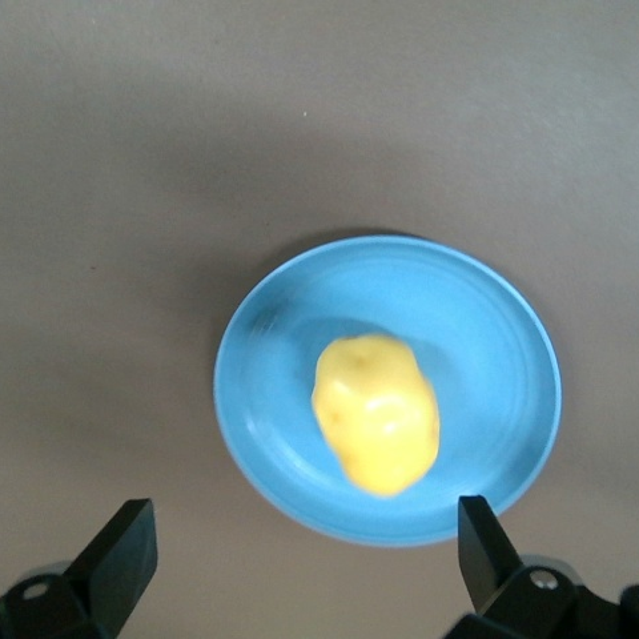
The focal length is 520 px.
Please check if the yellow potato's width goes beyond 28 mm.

yes

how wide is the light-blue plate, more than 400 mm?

no

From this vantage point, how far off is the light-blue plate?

290 mm

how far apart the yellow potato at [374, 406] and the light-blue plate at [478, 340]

78 mm

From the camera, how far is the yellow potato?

252 mm

